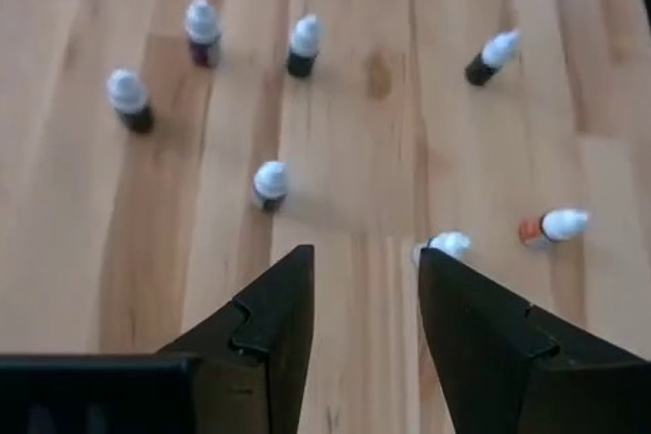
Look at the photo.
How far does the TCP still need to travel forward to reach the level of the small bottle at pixel (499, 51)? Tell me briefly. Approx. 21.0 centimetres.
The white cap at pixel (128, 91): lateral and vertical shift needed to align the TCP? Tell me briefly. Correction is 11.7 centimetres to the left and 2.8 centimetres up.
What advance is still needed to bring the fingertips level with the white cap at pixel (128, 91)? Tell me briefly. 13.3 centimetres forward.
Give the two-axis move, ignoring depth, that centers the gripper on the small bottle at pixel (499, 51). Answer in a sentence. Move 9.8 centimetres to the right and 4.5 centimetres up to align with the small bottle at pixel (499, 51).
